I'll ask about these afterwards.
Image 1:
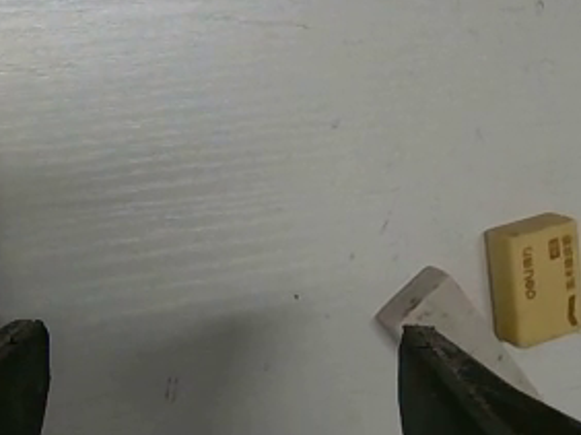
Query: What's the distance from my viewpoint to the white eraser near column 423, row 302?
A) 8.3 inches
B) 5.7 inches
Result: A
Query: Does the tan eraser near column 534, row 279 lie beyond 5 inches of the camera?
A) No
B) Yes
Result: B
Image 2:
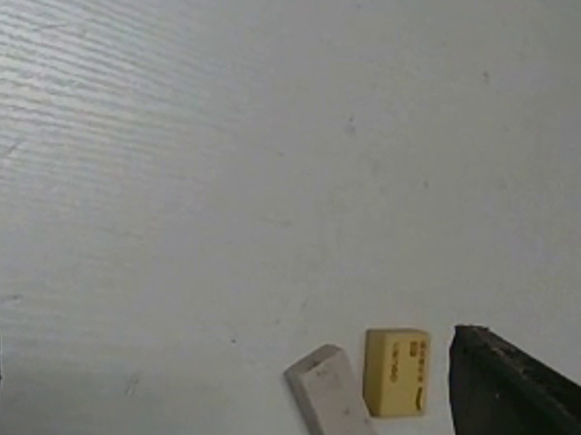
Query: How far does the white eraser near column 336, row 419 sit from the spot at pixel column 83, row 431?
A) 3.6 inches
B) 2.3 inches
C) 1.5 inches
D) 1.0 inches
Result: A
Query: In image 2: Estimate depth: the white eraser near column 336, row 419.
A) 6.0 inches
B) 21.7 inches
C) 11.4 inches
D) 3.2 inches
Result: C
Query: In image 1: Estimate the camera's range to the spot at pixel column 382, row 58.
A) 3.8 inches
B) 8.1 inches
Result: B
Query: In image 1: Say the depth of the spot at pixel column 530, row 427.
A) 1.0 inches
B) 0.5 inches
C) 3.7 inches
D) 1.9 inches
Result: C
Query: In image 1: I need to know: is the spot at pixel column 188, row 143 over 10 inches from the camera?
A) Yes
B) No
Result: B
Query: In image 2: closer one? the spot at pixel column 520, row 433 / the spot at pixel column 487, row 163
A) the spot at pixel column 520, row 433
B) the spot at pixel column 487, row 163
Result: A
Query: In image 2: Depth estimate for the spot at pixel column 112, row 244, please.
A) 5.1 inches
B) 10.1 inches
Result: B
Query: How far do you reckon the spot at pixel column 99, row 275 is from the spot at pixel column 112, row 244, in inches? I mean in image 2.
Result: 0.4 inches
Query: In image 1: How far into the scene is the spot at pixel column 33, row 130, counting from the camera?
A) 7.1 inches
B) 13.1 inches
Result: A
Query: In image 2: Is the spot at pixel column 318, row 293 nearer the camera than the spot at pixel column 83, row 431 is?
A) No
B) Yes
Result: A
